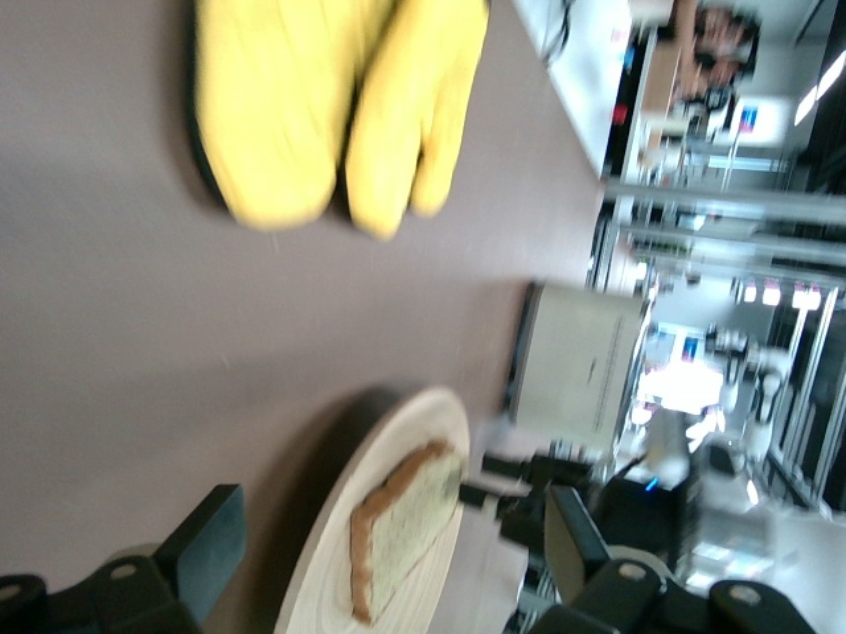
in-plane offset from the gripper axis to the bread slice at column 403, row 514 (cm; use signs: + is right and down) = (-1, 11)
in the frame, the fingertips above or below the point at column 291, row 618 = above
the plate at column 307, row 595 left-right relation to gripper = left
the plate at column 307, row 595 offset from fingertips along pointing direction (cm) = 12
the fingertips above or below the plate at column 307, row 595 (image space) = above
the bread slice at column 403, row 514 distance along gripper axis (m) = 0.23
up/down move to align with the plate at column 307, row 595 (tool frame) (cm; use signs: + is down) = 11
